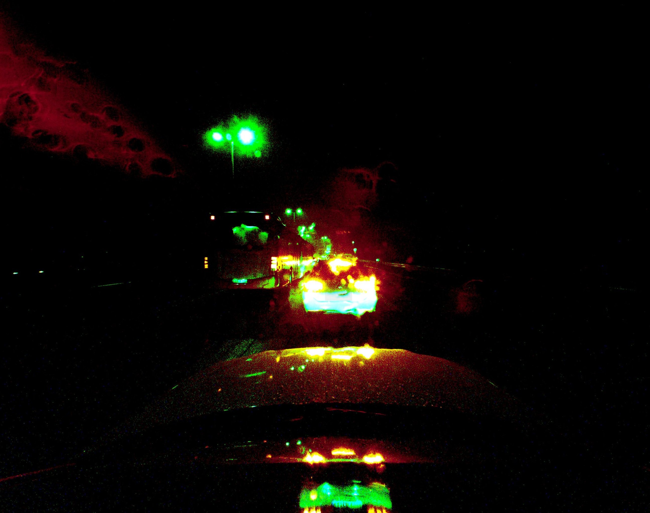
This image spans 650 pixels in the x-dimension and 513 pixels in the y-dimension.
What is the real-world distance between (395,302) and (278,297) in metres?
4.17

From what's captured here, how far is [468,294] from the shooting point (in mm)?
9061

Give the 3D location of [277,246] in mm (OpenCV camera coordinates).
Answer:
(-1811, -289, 8483)

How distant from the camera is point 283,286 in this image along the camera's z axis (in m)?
9.64

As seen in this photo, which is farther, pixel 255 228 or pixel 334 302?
pixel 255 228

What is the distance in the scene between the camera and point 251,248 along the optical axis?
325 inches

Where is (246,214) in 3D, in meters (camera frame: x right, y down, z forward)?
(-2.85, -1.38, 8.32)

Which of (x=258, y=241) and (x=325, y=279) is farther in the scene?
(x=258, y=241)

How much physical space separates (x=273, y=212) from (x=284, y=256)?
6.13 ft

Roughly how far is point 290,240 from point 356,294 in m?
6.45

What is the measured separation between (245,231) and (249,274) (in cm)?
146

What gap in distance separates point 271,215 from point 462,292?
7.89 meters

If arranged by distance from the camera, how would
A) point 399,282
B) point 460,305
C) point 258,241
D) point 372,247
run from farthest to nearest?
point 372,247 → point 399,282 → point 258,241 → point 460,305

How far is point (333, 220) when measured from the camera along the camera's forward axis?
5326 millimetres

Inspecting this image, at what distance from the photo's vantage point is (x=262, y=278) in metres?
8.26

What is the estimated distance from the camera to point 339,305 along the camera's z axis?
5.15 m

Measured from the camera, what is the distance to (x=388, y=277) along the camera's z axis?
16517 millimetres

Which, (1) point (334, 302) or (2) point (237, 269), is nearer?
(1) point (334, 302)

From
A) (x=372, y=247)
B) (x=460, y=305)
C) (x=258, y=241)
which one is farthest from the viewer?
(x=372, y=247)

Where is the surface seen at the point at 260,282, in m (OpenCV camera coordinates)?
(-2.35, 0.92, 8.25)

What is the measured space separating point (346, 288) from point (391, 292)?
16.8 ft

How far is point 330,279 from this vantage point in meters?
5.29

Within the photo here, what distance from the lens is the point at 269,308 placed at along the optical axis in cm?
745
